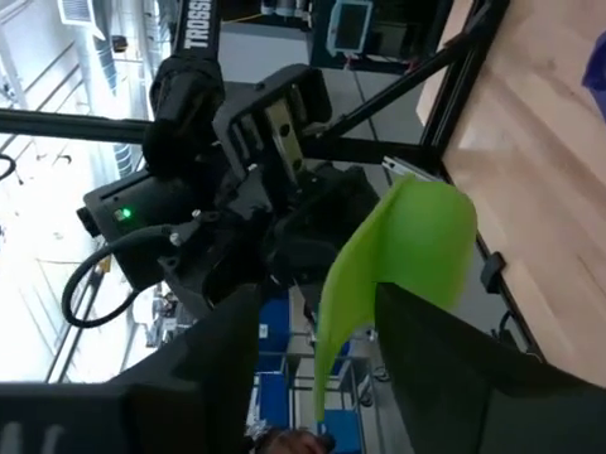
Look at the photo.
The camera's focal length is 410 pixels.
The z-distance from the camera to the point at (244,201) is twenty-three centimetres.
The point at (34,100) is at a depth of three hundred three centimetres.
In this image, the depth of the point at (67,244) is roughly three hundred thirty-three centimetres.
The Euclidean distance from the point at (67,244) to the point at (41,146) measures eighty-three centimetres.
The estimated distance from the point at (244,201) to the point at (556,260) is forty centimetres.
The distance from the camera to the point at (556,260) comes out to forty-seven centimetres.
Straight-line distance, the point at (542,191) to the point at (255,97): forty-three centimetres.
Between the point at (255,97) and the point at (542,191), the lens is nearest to the point at (255,97).
